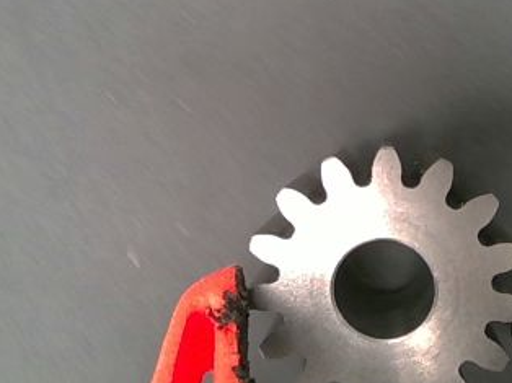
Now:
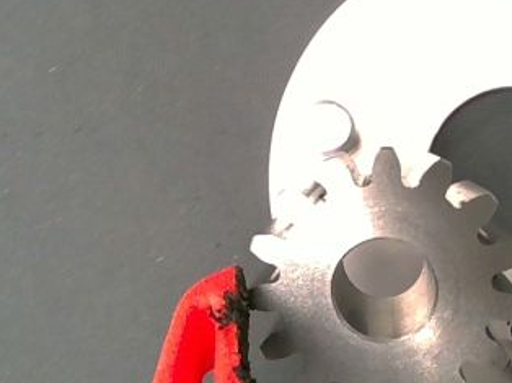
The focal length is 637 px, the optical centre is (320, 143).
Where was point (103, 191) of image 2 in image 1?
[462, 31]
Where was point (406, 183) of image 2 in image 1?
moved
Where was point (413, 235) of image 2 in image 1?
moved
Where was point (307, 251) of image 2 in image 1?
moved
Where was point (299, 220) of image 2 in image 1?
moved
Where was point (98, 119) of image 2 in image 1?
out of view
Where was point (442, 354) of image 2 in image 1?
moved
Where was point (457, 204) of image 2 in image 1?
moved
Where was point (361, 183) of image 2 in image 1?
moved
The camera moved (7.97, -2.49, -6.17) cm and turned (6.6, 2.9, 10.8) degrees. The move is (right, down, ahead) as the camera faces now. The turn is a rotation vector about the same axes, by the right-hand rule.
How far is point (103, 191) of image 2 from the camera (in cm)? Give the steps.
Same point in image 1: (462, 31)
Lens distortion: small
Without the rotation = (462, 31) rotated by (-6.6, -2.9, -10.8) degrees = (411, 85)
Parallax in x = 411 - 103 = 308 px
Pixels from centre = 411 - 320 = 91 px
Depth = (focal length * move right - pixels from centre * move ahead) / parallax = (637 * 7.97 - 91 * (-6.17)) / 308 = (5076.89 - (-561.47)) / 308 = 5638.36 / 308 = 18.3 cm
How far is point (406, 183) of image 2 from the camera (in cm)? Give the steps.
Same point in image 1: it moved, so can't triangulate
Depth: about 9.3 cm
